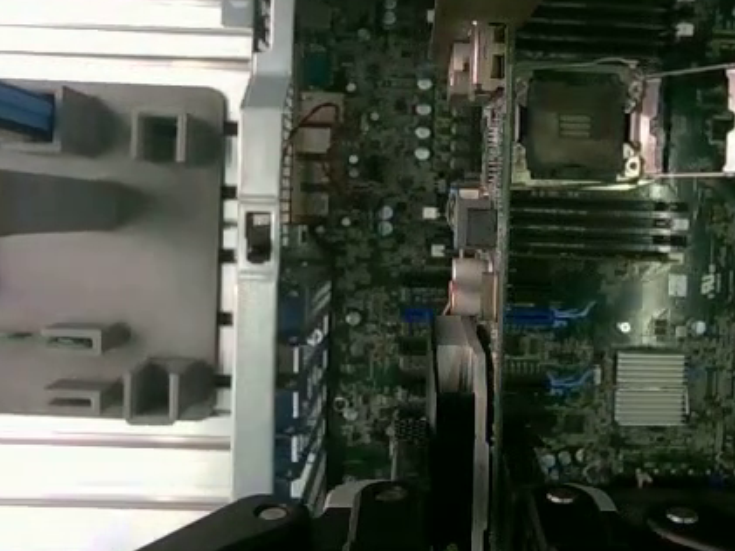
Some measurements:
**Question:** Given the point at (x=199, y=400) and the point at (x=320, y=325), return the one closer to the camera. Use a full sentence.
**Answer:** Measured from the camera, the closer of the point at (x=199, y=400) and the point at (x=320, y=325) is the point at (x=320, y=325).

**Question:** what is distance of the point at (x=133, y=410) to the camera
Answer in a sentence.
**Answer:** The camera's distance to the point at (x=133, y=410) comes out to 0.410m.

**Question:** Taking depth into account, what's the distance between the point at (x=716, y=49) and the point at (x=32, y=349)? Use a full sentence.
**Answer:** The direct distance between the point at (x=716, y=49) and the point at (x=32, y=349) works out to 0.459m.

**Question:** distance from camera to the point at (x=716, y=49)? Use a full sentence.
**Answer:** The range from the camera to the point at (x=716, y=49) is 0.391m.

**Question:** dist the point at (x=397, y=224) to the point at (x=133, y=410)? Use a full sentence.
**Answer:** The actual distance between the point at (x=397, y=224) and the point at (x=133, y=410) is close to 0.185m.

**Question:** If I'm looking through this camera, how far away is the point at (x=32, y=349)? Tell me briefly.
**Answer:** Measured from the camera, the point at (x=32, y=349) is 0.447m away.

**Question:** So how far away from us is the point at (x=397, y=224) in this picture? Tell me briefly.
**Answer:** The camera depth at the point at (x=397, y=224) is 0.413m.

**Question:** Give me the depth of the point at (x=199, y=211). Use a full sentence.
**Answer:** Seen from the camera, the point at (x=199, y=211) lies at a depth of 0.436m.

